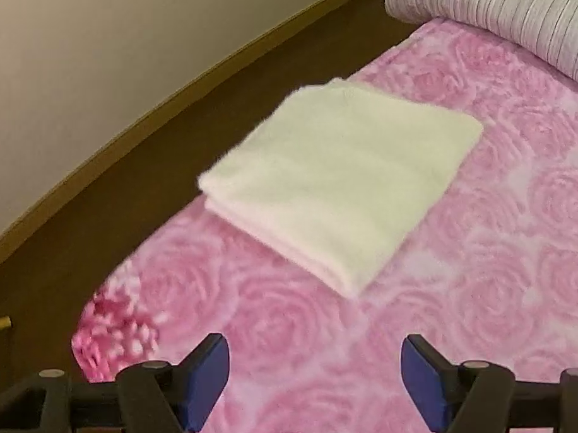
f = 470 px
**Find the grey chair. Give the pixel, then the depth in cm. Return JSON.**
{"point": null, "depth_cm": null}

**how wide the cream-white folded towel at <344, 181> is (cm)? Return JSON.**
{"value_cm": 22.9}

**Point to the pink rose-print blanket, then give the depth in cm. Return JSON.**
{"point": [546, 219], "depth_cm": 55.8}

